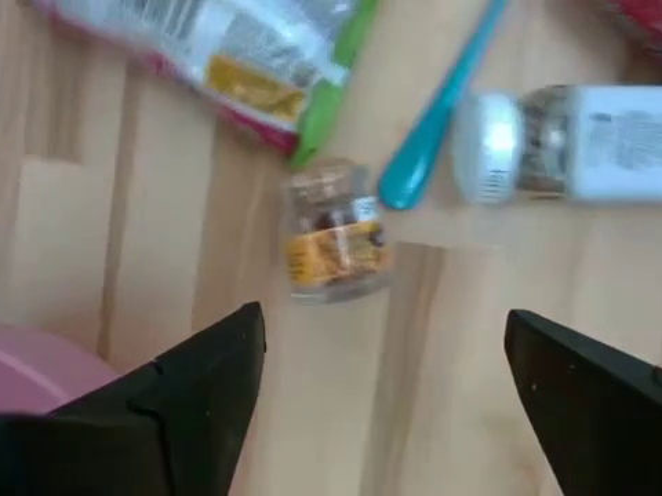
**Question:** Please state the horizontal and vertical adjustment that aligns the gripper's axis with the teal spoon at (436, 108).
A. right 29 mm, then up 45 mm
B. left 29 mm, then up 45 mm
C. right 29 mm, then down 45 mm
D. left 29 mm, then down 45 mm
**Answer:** A

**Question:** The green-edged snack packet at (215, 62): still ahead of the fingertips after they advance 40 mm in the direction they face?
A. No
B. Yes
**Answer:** B

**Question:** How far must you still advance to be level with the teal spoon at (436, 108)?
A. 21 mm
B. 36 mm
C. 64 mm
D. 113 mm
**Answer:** D

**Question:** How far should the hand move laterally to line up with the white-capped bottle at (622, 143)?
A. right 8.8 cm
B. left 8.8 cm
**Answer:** A

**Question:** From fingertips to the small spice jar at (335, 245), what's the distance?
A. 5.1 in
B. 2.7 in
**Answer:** B

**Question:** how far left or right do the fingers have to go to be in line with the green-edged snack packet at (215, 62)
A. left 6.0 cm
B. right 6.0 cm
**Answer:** A

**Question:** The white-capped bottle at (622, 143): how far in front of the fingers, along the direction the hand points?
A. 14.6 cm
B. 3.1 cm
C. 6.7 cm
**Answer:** C

